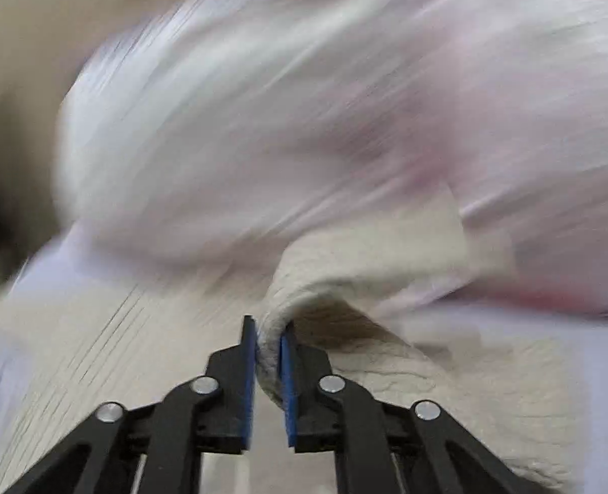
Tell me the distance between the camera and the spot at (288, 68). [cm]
21 centimeters
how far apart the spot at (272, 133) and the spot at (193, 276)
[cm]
18 centimeters
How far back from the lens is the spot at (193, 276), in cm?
33 centimeters
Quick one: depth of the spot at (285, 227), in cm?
28 centimeters
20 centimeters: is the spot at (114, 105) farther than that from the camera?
Yep
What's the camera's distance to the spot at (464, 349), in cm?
23 centimeters
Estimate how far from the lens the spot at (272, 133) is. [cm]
24 centimeters
